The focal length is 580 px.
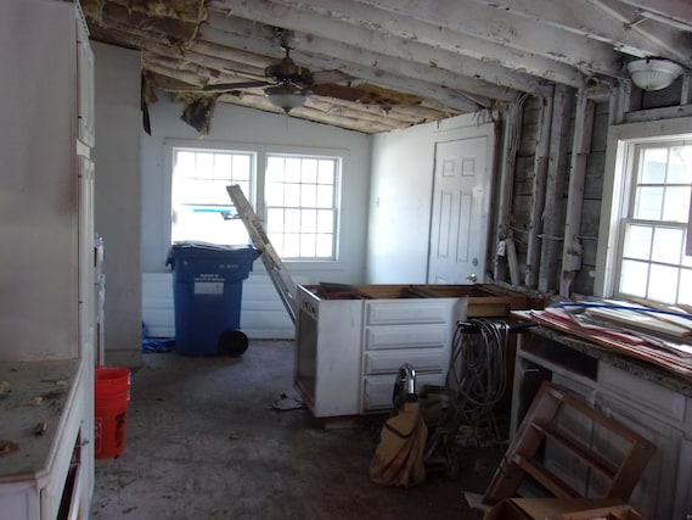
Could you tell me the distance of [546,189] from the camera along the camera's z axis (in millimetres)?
4142

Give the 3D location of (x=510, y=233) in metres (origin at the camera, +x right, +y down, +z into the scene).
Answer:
(1.27, -0.21, 4.52)

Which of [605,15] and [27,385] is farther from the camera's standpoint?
[605,15]

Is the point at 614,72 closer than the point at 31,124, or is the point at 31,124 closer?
the point at 31,124

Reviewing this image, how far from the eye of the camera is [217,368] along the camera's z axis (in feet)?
17.0

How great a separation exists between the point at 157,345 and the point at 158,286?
729mm

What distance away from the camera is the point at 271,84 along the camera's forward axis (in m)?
4.01

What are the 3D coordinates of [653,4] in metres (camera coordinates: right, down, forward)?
(1.32, -1.09, 2.51)

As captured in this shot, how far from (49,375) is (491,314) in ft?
9.80

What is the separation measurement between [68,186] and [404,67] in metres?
2.74

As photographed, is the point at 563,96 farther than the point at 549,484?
Yes

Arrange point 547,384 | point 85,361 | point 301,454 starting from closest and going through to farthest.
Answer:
1. point 85,361
2. point 547,384
3. point 301,454

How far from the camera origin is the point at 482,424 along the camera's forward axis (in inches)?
157

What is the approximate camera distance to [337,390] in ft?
12.8

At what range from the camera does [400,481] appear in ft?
10.5

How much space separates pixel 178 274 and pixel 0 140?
3.37m

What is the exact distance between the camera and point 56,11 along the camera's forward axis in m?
2.14

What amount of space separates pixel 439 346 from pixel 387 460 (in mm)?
1104

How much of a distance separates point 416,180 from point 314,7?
3.09 m

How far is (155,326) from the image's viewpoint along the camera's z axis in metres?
6.11

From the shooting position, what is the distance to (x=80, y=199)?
224cm

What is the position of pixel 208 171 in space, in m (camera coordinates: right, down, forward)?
(-1.57, -1.01, 6.66)

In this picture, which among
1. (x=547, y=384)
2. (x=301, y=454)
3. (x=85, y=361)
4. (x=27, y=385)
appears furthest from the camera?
(x=301, y=454)
